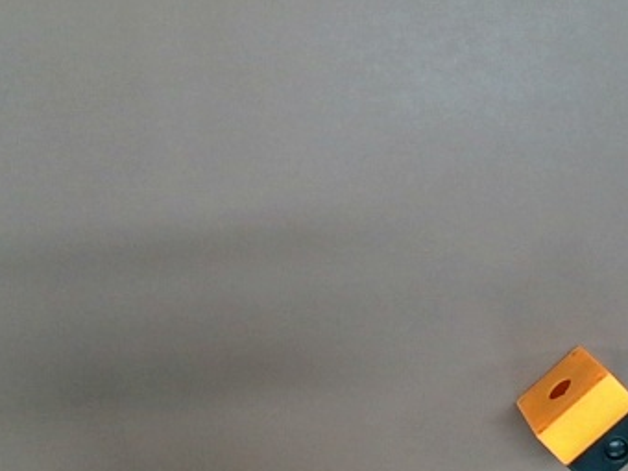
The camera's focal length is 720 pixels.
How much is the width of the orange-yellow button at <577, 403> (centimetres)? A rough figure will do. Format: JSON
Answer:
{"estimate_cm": 7}
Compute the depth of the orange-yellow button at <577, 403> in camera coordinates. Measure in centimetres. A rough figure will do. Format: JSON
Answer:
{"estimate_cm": 52}
